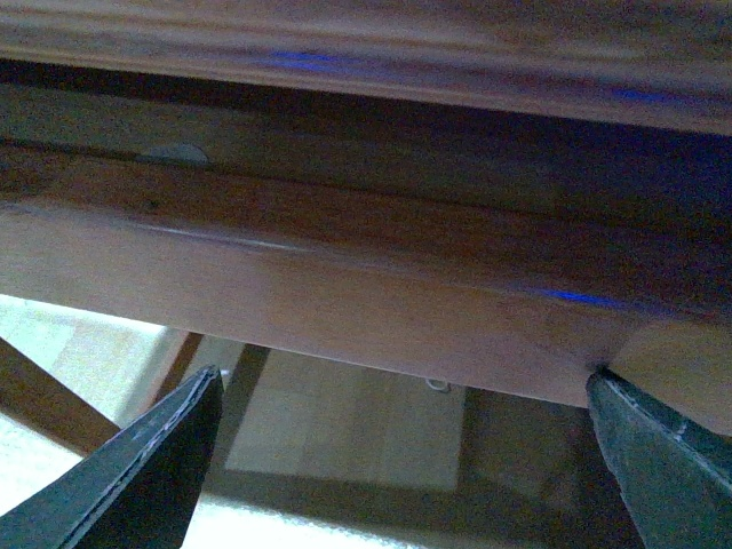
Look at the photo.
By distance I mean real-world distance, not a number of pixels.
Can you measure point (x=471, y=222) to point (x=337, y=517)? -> 73.7 centimetres
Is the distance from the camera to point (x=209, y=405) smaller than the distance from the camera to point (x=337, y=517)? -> yep
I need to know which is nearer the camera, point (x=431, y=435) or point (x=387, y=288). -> point (x=387, y=288)
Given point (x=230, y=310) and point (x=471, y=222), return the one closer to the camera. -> point (x=471, y=222)
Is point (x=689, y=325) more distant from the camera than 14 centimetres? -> nope
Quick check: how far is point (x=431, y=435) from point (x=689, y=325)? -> 76.0 centimetres
